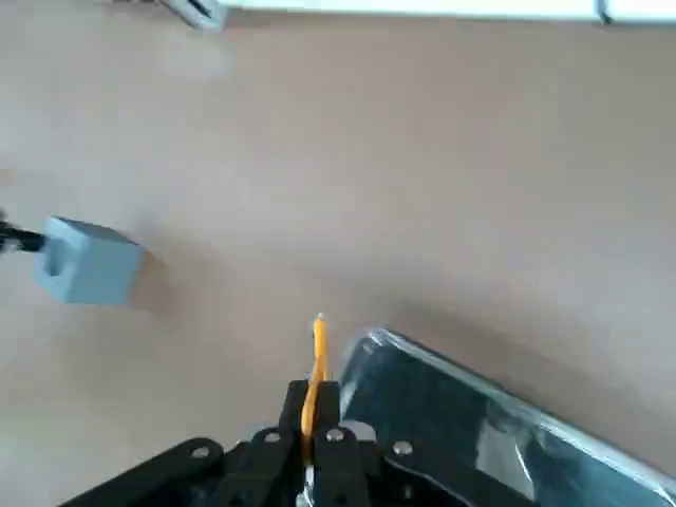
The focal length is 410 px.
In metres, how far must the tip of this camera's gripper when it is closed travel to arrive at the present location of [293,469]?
0.049

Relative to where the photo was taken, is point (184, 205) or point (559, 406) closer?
point (559, 406)

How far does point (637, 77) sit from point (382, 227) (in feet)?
0.771

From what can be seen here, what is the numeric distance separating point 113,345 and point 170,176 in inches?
9.83

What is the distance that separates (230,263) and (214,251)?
32mm

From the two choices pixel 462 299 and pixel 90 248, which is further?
pixel 90 248

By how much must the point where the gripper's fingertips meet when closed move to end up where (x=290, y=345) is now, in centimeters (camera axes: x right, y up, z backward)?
(-4.2, -4.0, -27.2)

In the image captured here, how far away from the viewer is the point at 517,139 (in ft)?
1.155

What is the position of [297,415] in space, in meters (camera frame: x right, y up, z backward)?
(-0.013, -0.048, -0.123)

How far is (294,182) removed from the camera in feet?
1.512

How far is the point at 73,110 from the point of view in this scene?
723 millimetres

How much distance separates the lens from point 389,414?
14.32 inches

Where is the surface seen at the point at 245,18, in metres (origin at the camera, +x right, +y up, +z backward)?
(-0.126, 0.318, -0.545)

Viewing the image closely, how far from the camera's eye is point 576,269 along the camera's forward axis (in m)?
0.315

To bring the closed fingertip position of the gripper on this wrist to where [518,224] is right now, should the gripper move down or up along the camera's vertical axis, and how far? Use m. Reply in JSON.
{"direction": "up", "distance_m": 0.080}

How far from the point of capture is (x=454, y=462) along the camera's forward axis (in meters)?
0.097

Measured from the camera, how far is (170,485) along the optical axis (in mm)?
91

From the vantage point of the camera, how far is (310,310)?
0.424m

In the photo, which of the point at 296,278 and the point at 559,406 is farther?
the point at 296,278

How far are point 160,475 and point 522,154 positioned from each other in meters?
0.351

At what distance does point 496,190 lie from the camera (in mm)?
354

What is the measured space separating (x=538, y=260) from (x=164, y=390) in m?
0.450

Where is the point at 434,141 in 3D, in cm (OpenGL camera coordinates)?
(9.0, 10.9, -38.8)

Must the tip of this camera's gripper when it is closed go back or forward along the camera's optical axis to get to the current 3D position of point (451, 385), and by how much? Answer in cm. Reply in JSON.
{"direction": "forward", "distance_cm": 18.7}

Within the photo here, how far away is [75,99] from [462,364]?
2.577 ft

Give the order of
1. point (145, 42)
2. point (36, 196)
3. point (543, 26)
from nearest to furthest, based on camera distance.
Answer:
1. point (543, 26)
2. point (145, 42)
3. point (36, 196)

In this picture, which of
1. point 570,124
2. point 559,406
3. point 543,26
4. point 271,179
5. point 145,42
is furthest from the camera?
point 145,42
